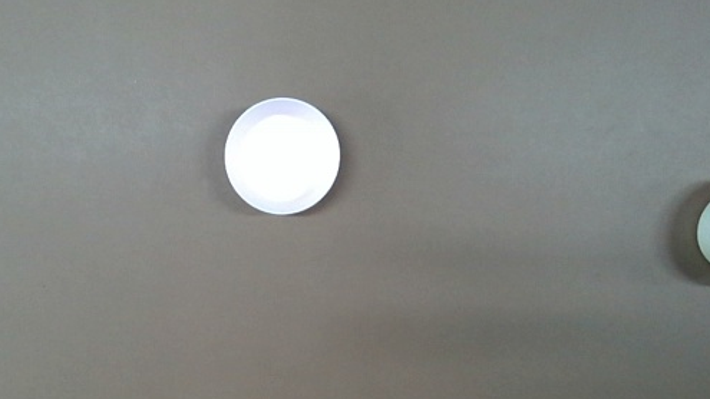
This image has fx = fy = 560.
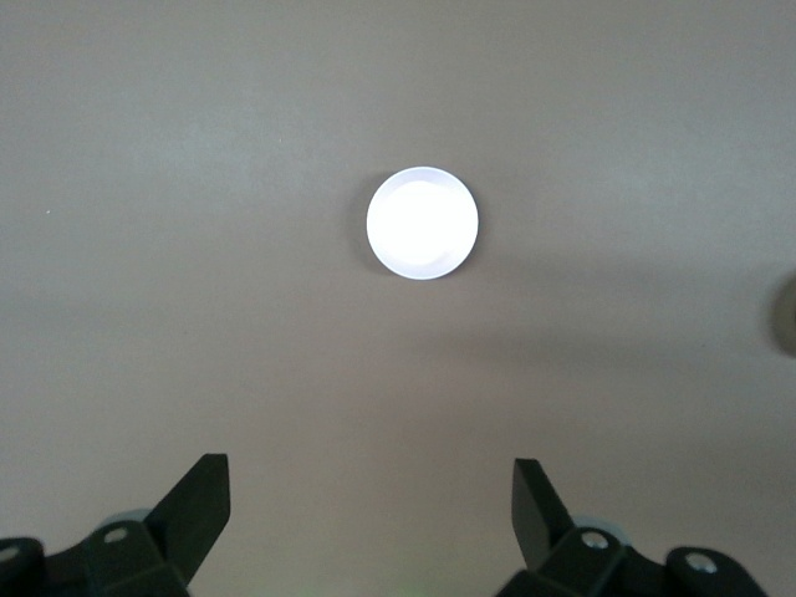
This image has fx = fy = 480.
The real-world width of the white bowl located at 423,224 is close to 122 mm.
